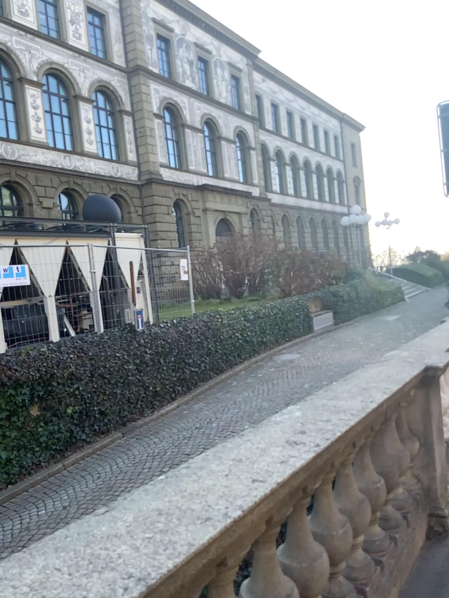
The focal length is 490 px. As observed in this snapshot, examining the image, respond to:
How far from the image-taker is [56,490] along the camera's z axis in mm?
1276

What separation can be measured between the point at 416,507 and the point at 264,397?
148 centimetres

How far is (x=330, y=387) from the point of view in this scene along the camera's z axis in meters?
2.33

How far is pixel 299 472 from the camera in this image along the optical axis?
1376 millimetres

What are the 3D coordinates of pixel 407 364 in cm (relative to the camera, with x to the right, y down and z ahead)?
(104, 41, 279)

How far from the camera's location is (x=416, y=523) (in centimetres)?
276

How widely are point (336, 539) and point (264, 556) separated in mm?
503

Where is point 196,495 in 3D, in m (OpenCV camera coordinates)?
(-0.07, 0.49, 1.18)

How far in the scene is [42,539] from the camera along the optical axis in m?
1.00

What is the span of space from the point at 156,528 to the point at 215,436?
636mm

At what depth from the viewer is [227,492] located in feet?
3.93

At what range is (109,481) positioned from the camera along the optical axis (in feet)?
4.29

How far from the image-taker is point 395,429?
2.72m

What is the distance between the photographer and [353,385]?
2.34 metres

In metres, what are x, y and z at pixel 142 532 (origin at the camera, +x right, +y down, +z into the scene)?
(-0.17, 0.50, 1.01)
